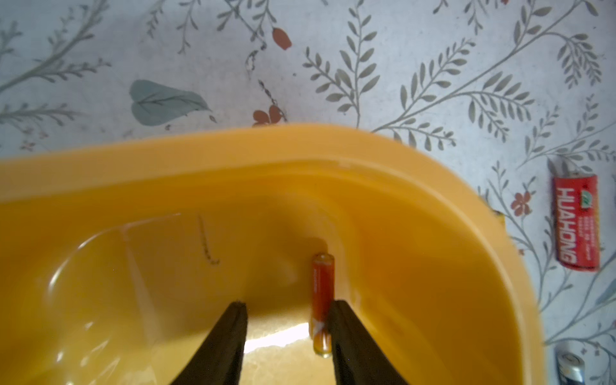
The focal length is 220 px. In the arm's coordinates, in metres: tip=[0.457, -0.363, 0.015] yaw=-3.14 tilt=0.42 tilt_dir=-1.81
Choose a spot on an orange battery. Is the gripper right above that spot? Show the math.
Orange battery: at (323, 260)
Spot straight below the gripper: (293, 312)
Error right in the picture ≈ 0.012 m
Error up in the picture ≈ 0.023 m
Picture right, in the arm's axes = (cos(yaw), sin(yaw)) = (cos(-3.14), sin(-3.14)) = (-1.000, -0.002)
Picture up, in the arm's axes = (-sin(yaw), cos(yaw)) = (0.002, -1.000)
Move = error right × picture right + error up × picture up = 0.012 × (-1.000, -0.002) + 0.023 × (0.002, -1.000) = (-0.012, -0.023) m
Target = tip + move = (0.457, -0.363) + (-0.012, -0.023) = (0.445, -0.386) m
Distance to move = √((-0.012)² + (-0.023)²) = 0.026 m
Lined up (within 0.02 m)? 0.026 ≥ 0.02, so no
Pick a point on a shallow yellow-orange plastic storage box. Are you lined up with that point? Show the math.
Shallow yellow-orange plastic storage box: at (152, 230)
Spot straight below the gripper: (293, 312)
Error right in the picture ≈ -0.056 m
Error up in the picture ≈ 0.036 m
Picture right, in the arm's axes = (cos(yaw), sin(yaw)) = (cos(-3.14), sin(-3.14)) = (-1.000, -0.002)
Picture up, in the arm's axes = (-sin(yaw), cos(yaw)) = (0.002, -1.000)
Move = error right × picture right + error up × picture up = -0.056 × (-1.000, -0.002) + 0.036 × (0.002, -1.000) = (0.056, -0.036) m
Target = tip + move = (0.457, -0.363) + (0.056, -0.036) = (0.513, -0.399) m
Distance to move = √(0.056² + (-0.036)²) = 0.067 m
Lined up (within 0.02 m)? 0.067 ≥ 0.02, so no
